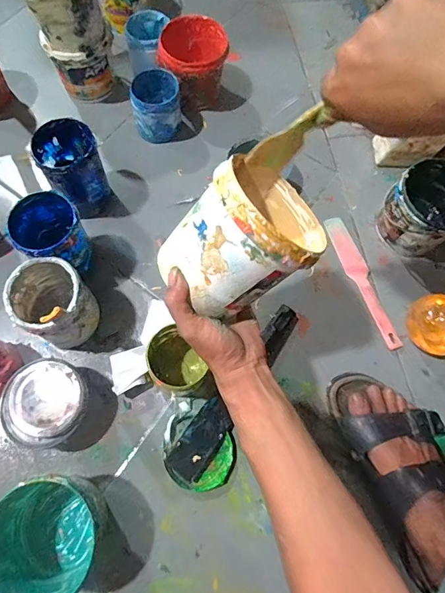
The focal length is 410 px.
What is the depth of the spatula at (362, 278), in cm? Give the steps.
Edges: (330, 218), (396, 350)
Actual size ≈ 25.0 cm
Apparent size = √((396 − 330)² + (350 − 218)²) = 148 px
Distance from the camera = focal length × actual size ÷ apparent size = 410 × 25.0 ÷ 148 = 69.3 cm
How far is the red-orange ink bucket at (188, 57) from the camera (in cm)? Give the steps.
Edges: (195, 14), (195, 112)
Actual size ≈ 19.4 cm
Apparent size = 112 − 14 = 98 px
Distance from the camera = focal length × actual size ÷ apparent size = 410 × 19.4 ÷ 98 = 81.2 cm
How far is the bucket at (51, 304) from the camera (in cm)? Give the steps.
Edges: (3, 303), (98, 303)
Actual size ≈ 14.1 cm
Apparent size = 98 − 3 = 95 px
Distance from the camera = focal length × actual size ÷ apparent size = 410 × 14.1 ÷ 95 = 60.9 cm
